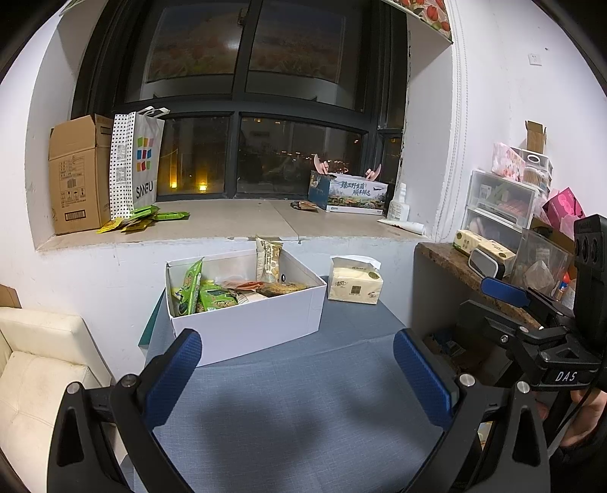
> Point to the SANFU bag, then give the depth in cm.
[138, 163], 66.9 centimeters
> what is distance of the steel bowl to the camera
This photo doesn't show any steel bowl.
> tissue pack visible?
yes
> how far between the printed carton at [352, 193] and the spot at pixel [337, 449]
92.4 centimeters
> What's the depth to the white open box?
37.4 centimeters
